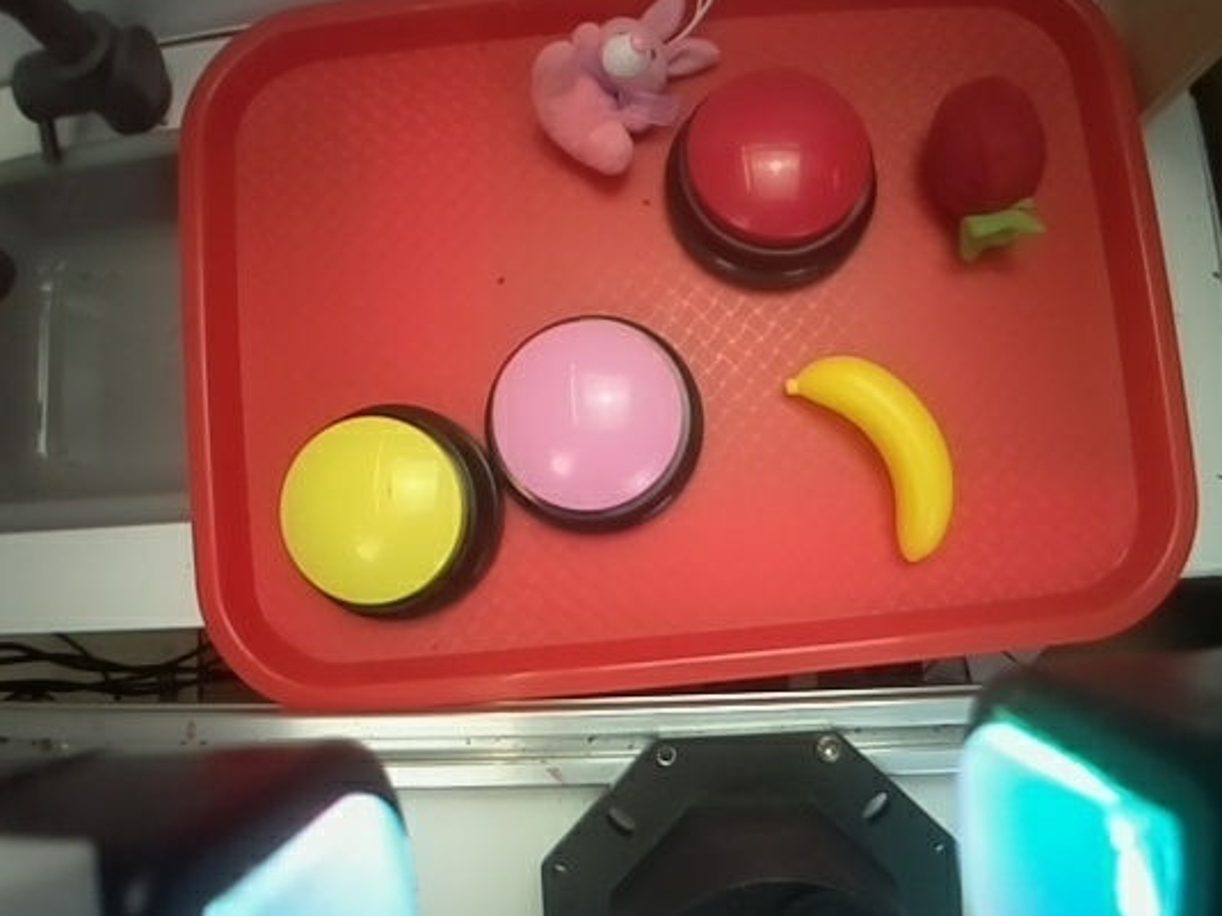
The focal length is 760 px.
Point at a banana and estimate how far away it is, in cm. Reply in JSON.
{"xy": [887, 446], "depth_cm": 30.2}
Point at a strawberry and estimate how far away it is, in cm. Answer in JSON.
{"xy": [983, 163], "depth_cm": 29.0}
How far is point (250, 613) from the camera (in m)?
0.310
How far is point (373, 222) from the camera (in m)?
0.320
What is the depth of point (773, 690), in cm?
31.1
